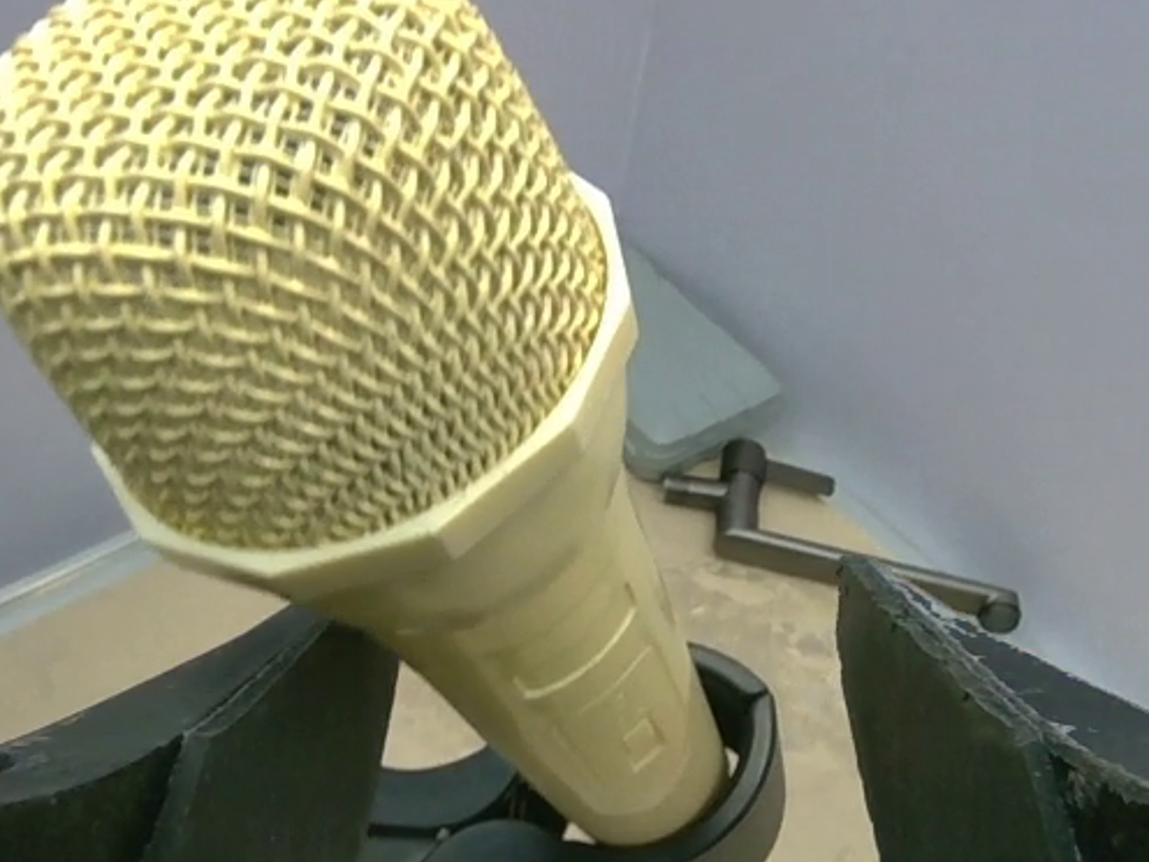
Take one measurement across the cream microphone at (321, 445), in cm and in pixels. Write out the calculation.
True size: about 4.5 cm
Edge pixels: (158, 547), (620, 260)
Size in the image = sqrt((620 - 158)^2 + (547 - 260)^2) = 544 px
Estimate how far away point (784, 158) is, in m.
0.64
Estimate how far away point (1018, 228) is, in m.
0.54
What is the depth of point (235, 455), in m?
0.07
